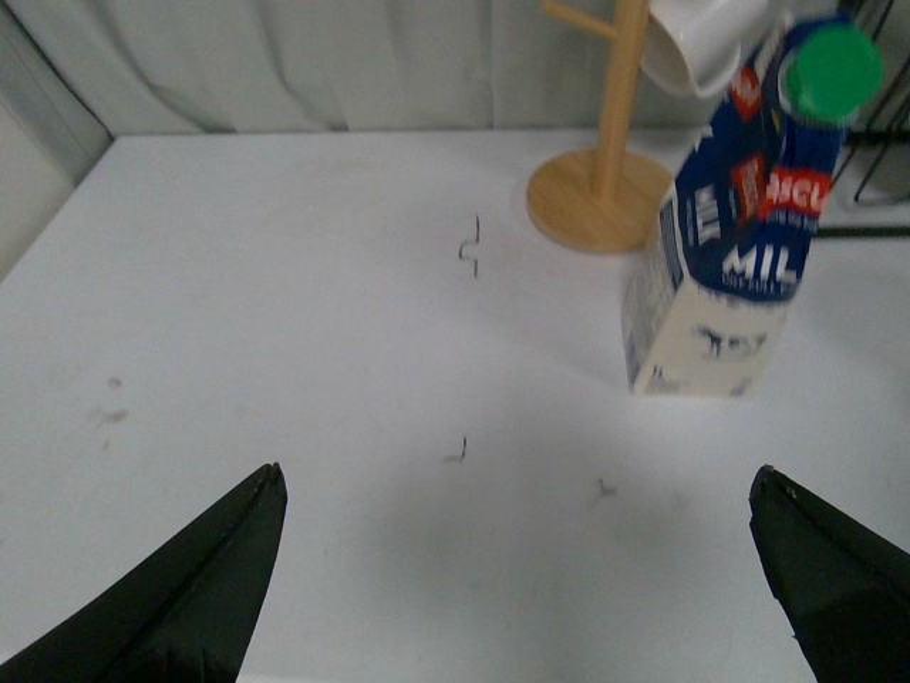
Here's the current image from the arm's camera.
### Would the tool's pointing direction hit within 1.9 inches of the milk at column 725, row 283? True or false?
False

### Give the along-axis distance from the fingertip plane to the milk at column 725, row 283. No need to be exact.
6 inches in the pointing direction.

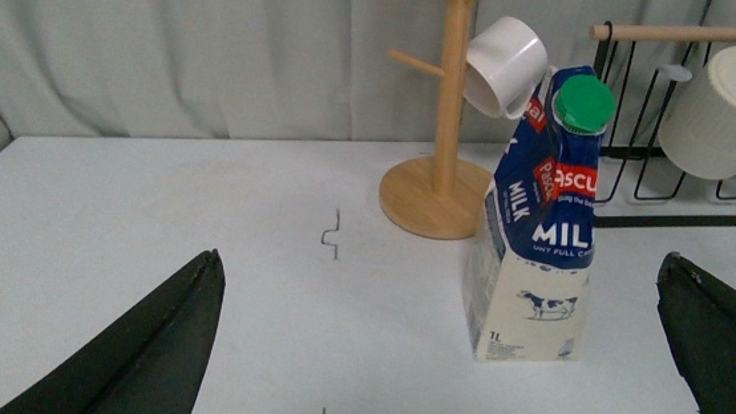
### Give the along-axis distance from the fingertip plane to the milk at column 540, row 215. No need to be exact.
6 inches in the pointing direction.

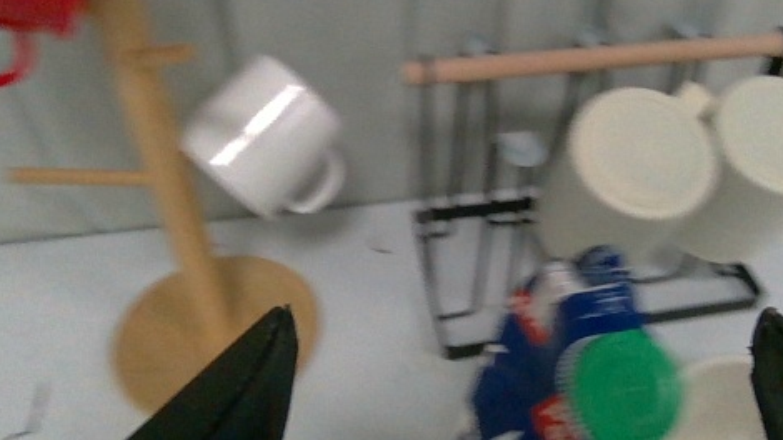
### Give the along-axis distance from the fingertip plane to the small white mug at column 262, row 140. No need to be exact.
9 inches in the pointing direction.

